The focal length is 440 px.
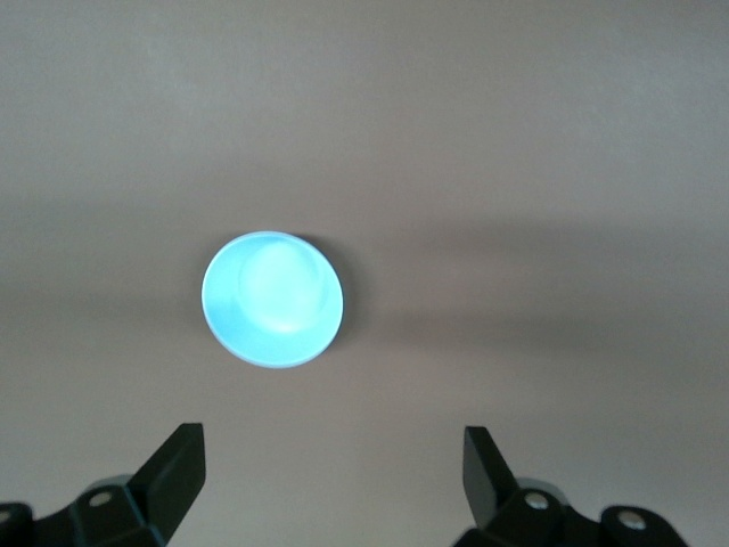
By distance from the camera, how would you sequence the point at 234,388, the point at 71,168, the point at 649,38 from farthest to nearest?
the point at 234,388, the point at 71,168, the point at 649,38

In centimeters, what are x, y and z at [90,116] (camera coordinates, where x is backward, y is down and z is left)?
(-37.2, -13.5, 23.6)

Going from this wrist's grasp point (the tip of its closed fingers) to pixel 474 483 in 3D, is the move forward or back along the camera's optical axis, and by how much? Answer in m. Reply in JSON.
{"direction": "back", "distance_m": 0.031}

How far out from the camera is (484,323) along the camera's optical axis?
41.4 centimetres

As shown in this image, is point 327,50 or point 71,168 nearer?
point 327,50

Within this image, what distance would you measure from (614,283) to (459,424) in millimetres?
201

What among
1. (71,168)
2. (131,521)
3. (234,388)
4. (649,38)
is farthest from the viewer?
(234,388)

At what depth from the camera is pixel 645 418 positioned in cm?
43.7

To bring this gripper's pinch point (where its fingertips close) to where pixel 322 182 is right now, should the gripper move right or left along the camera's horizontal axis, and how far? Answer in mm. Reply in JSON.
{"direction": "left", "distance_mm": 28}

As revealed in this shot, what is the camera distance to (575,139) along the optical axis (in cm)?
36.7

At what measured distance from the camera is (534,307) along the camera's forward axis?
0.41 metres

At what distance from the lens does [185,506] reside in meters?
0.13

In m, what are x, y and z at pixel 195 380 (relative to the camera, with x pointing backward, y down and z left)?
(-0.440, 0.105, 0.172)

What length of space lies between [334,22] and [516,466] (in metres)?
0.45

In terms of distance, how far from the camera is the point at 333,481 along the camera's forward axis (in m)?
0.47

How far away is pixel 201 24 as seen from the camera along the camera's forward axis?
35.0cm

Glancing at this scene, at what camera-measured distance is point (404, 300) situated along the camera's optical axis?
41.0 centimetres

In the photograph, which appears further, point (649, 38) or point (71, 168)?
point (71, 168)

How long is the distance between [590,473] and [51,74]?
628 mm

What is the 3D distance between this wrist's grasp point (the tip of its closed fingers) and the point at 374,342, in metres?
0.26

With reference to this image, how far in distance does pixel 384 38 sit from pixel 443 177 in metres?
0.12

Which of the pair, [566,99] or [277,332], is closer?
[566,99]

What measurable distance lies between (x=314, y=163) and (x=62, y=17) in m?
0.23

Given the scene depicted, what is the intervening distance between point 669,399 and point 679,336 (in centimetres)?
6.7

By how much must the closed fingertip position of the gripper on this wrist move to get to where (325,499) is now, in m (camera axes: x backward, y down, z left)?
(-0.312, 0.184, 0.035)

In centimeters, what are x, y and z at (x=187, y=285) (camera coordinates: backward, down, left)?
(-41.2, 1.0, 16.9)

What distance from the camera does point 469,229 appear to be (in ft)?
1.28
